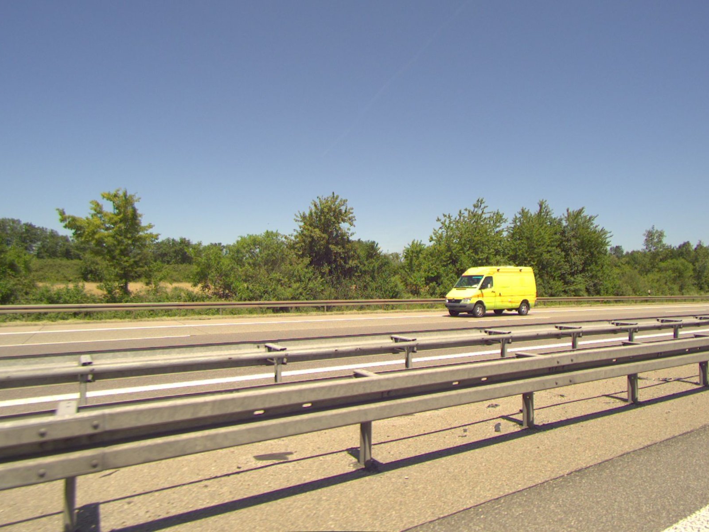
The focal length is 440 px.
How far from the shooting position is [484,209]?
3596 cm

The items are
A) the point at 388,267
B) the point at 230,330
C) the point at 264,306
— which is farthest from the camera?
the point at 388,267

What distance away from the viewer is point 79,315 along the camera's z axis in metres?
18.3

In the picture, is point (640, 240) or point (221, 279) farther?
point (640, 240)

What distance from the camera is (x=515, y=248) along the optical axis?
3990 cm

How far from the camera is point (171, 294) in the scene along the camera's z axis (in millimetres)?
24299

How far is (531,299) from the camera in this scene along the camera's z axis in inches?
978

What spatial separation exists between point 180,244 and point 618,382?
2353 cm

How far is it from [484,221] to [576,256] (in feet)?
35.4

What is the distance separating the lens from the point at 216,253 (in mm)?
25564

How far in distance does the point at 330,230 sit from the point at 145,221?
36.0ft

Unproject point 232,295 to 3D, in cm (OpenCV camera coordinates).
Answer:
(-700, 161, 2476)

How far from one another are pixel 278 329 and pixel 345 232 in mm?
15991

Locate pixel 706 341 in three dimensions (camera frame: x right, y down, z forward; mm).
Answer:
(4757, 983, 6069)

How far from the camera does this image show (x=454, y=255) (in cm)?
3525

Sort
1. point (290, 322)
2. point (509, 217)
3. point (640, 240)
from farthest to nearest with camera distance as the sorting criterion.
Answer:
point (640, 240)
point (509, 217)
point (290, 322)

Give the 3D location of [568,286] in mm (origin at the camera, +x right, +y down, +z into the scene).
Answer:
(19832, 1820, 41125)

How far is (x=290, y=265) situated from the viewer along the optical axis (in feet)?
89.4

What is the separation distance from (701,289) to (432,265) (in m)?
44.9

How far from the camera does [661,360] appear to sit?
206 inches

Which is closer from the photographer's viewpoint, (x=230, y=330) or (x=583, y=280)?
(x=230, y=330)

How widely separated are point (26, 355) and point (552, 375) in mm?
9741

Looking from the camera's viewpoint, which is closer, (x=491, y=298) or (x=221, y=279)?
(x=491, y=298)
